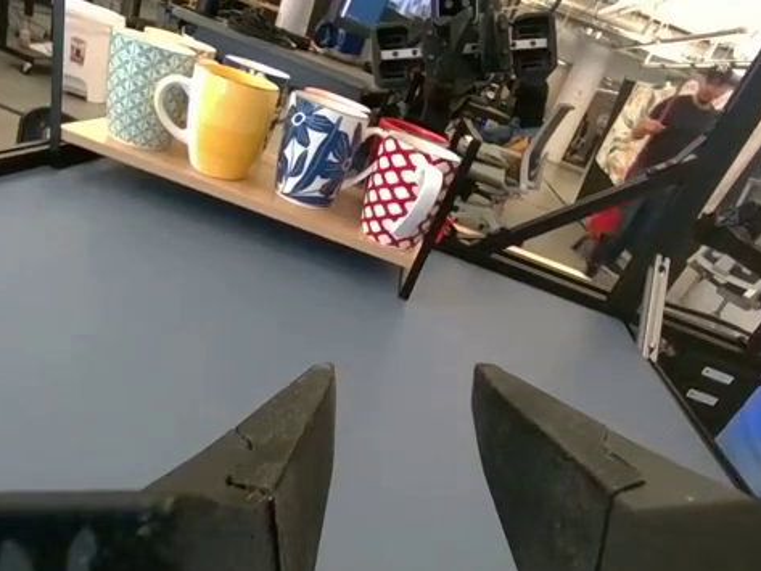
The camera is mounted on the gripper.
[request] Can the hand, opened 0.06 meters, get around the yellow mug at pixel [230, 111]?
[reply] no
